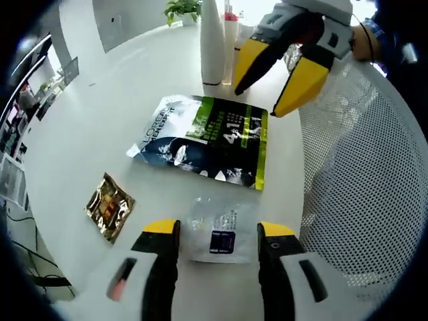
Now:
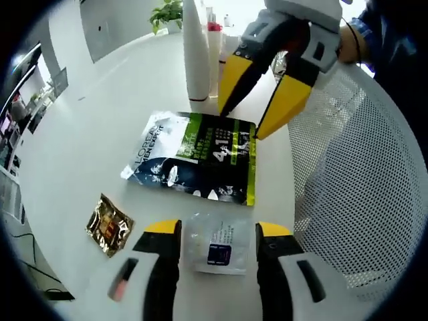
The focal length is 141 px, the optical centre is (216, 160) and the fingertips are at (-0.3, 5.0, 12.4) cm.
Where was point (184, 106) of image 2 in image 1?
[196, 91]
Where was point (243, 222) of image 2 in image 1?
[248, 206]
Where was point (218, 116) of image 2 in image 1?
[230, 101]
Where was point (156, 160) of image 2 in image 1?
[164, 140]
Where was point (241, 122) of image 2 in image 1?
[253, 108]
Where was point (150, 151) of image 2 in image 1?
[159, 131]
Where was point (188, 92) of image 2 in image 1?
[202, 76]
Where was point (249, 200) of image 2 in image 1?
[258, 184]
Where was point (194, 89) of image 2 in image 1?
[208, 74]
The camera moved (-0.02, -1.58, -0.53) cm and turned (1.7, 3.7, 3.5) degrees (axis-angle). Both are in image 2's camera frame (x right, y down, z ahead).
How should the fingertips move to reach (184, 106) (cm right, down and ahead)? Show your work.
In image 1: (196, 91)
Lens distortion: small
Corrected for the turn = (196, 91) rotated by (-1.7, -3.7, -3.5) degrees = (183, 97)
Disparity in y = 97 - 106 = -9 px, too small to triangulate
Depth by eye ≈ 21.7 cm
Right of the camera ≈ -5.3 cm
Down from the camera ≈ -8.9 cm
From the fingertips = (right, down, depth) - fingertips = (-5.3, -8.9, 21.7) - (-0.3, 5.0, 12.4) = (-5.0, -13.9, 9.3) cm
Between the fingers? no
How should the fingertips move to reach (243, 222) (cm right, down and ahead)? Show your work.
In image 1: (248, 206)
Lens distortion: too large to triangulate
Depth by eye ≈ 13.6 cm
Right of the camera ≈ 2.8 cm
Down from the camera ≈ 6.5 cm
From the fingertips = (right, down, depth) - fingertips = (2.8, 6.5, 13.6) - (-0.3, 5.0, 12.4) = (3.1, 1.5, 1.2) cm
Between the fingers? maybe
